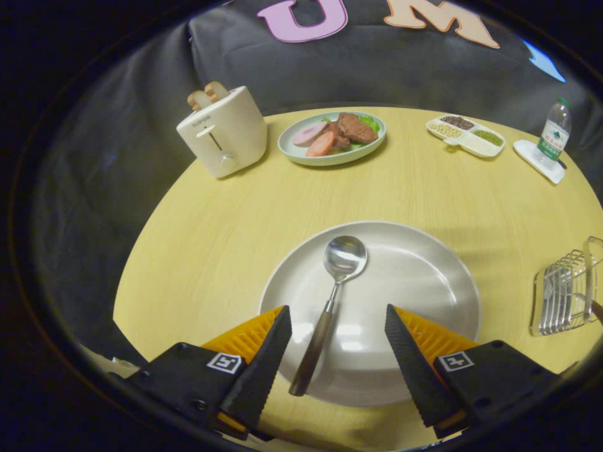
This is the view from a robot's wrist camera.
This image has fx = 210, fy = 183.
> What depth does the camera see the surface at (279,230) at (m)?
0.294
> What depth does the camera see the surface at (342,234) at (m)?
0.230
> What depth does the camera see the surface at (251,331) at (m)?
0.108
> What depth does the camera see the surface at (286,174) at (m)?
0.369
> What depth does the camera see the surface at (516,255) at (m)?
0.148
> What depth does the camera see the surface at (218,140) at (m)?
0.341
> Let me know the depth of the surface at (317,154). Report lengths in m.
0.336
